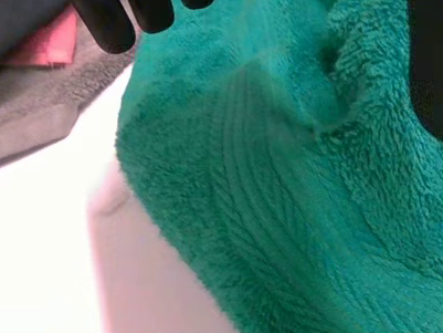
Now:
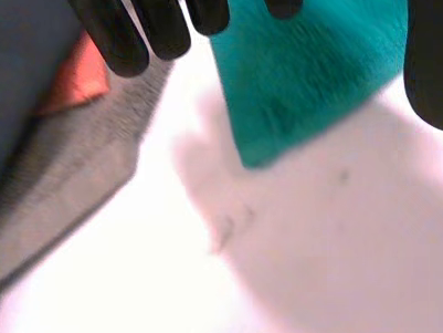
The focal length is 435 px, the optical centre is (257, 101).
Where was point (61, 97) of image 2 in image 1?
[27, 56]
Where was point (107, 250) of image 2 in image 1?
[18, 191]
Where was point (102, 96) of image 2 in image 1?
[63, 66]
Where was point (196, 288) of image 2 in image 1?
[79, 239]
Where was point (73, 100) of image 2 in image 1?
[37, 61]
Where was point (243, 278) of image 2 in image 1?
[120, 242]
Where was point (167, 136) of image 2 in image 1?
[104, 115]
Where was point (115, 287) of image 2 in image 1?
[13, 221]
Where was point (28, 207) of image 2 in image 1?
out of view
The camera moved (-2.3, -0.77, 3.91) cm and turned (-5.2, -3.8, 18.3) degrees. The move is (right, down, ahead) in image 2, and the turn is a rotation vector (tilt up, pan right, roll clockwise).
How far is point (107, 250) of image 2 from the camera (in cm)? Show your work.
In image 1: (18, 191)
Lens distortion: small
Corrected for the turn = (18, 191) rotated by (5.2, 3.8, -18.3) degrees = (90, 211)
Shift in y = 211 - 250 = -39 px
Pixels from centre = 211 - 101 = 110 px
Depth = (focal length * move down - pixels from centre * move ahead) / shift = (435 * (-0.77) - 110 * 3.91) / (-39) = (-334.95 - 430.1) / (-39) = -765.05 / (-39) = 19.6 cm
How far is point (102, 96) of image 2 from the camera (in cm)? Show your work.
In image 1: (63, 66)
Lens distortion: small
Corrected for the turn = (63, 66) rotated by (5.2, 3.8, -18.3) degrees = (88, 85)
Shift in x = 88 - 102 = -14 px
Pixels from centre = 88 - 257 = -169 px
Depth = (focal length * move right - pixels from centre * move ahead) / shift = (435 * (-2.3) - (-169) * 3.91) / (-14) = (-1000.5 - (-660.79)) / (-14) = -339.71 / (-14) = 24.3 cm
